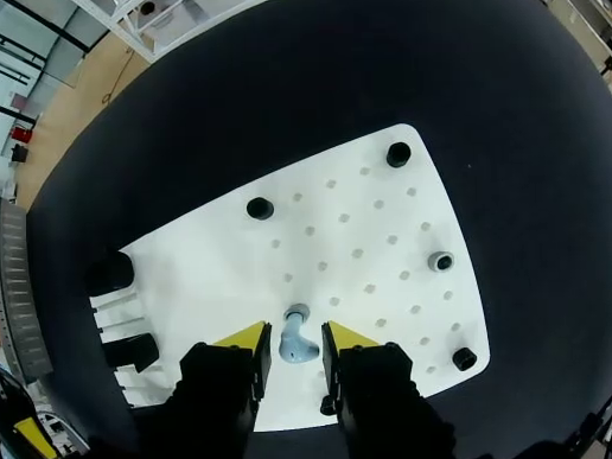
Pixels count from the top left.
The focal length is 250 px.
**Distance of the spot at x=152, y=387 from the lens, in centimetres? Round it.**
That's 15 centimetres.

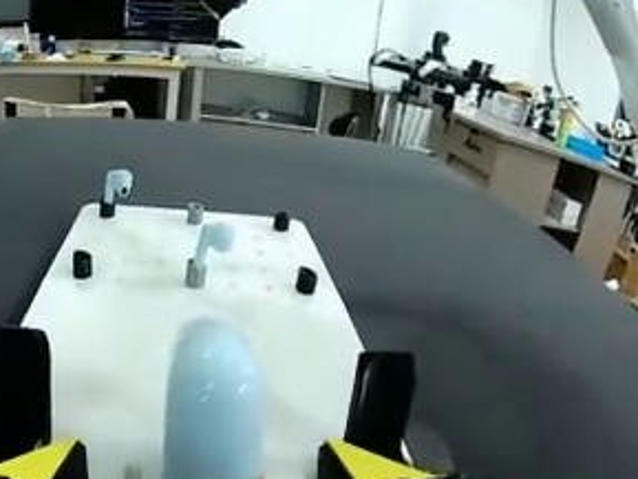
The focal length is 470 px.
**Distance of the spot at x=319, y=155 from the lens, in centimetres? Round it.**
That's 59 centimetres.

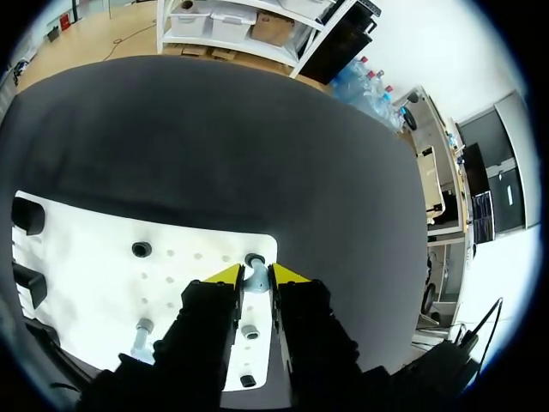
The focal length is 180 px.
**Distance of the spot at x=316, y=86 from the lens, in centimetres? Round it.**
That's 133 centimetres.

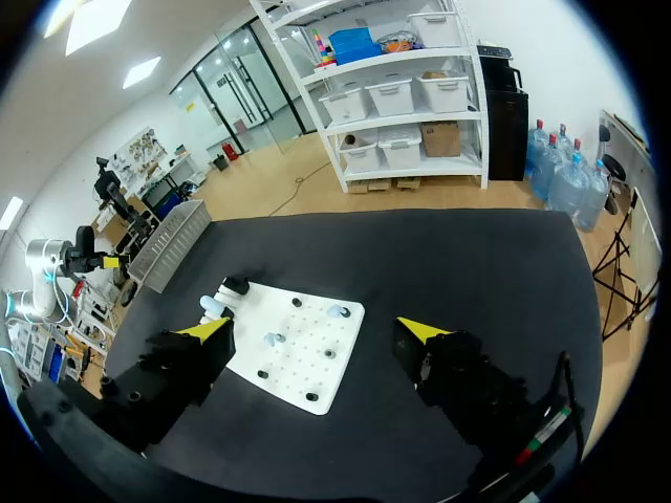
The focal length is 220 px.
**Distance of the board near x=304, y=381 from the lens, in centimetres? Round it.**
That's 24 centimetres.

